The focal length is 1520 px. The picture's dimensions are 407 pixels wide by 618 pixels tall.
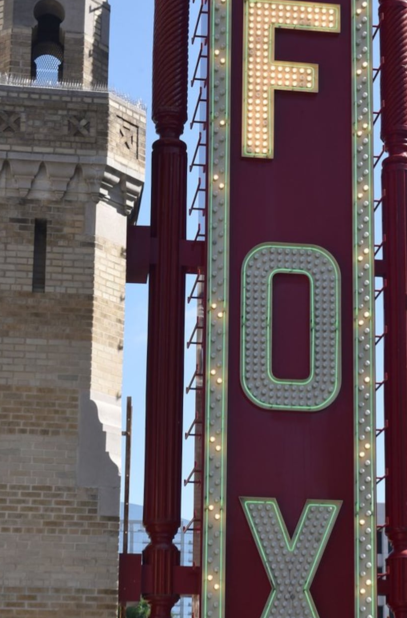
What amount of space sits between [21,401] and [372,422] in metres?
4.91

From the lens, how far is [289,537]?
2061 centimetres

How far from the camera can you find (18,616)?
2034 cm

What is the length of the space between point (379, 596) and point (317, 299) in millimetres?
5188

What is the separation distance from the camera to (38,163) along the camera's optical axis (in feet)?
73.1

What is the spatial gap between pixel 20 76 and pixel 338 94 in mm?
4825

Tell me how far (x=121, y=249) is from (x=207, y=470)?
3.67m

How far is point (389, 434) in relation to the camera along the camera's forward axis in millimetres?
21501

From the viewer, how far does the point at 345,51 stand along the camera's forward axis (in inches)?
906

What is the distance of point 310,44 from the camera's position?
23.0 m

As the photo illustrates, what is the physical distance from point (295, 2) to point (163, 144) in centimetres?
304

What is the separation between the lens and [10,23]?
77.6 feet

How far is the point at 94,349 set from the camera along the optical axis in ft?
70.4

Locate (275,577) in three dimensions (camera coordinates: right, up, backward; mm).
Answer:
(973, -3614, -20381)

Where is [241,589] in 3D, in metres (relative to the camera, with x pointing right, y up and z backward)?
(0.51, -3.76, -20.31)

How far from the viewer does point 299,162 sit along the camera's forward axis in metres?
22.4

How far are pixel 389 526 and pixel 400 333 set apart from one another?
9.15 ft

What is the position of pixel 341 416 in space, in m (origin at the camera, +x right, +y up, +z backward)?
(1.93, -1.51, -21.31)
